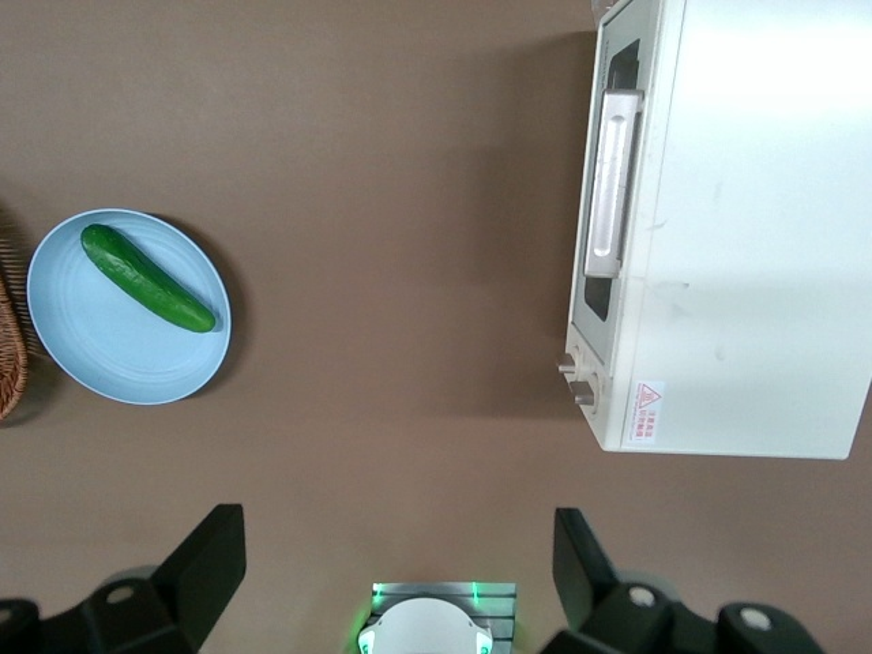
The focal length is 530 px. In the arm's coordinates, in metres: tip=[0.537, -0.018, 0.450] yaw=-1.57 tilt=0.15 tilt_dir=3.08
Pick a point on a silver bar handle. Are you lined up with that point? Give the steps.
Silver bar handle: at (621, 105)
Spot straight below the gripper: (437, 264)
Gap right in the picture ~ 0.136 m
Gap up in the picture ~ 0.140 m
Picture right, in the arm's axes = (cos(yaw), sin(yaw)) = (cos(-1.57), sin(-1.57)) = (0.001, -1.000)
Picture up, in the arm's axes = (-sin(yaw), cos(yaw)) = (1.000, 0.001)
Move = gap right * picture right + gap up * picture up = 0.136 * (0.001, -1.000) + 0.140 * (1.000, 0.001) = (0.140, -0.136) m
New position = tip + move = (0.537, -0.018) + (0.140, -0.136) = (0.677, -0.154) m
Distance to move = sqrt(0.140**2 + (-0.136)**2) = 0.195 m
Lined up (within 0.02 m)? 0.195 >= 0.02, so no
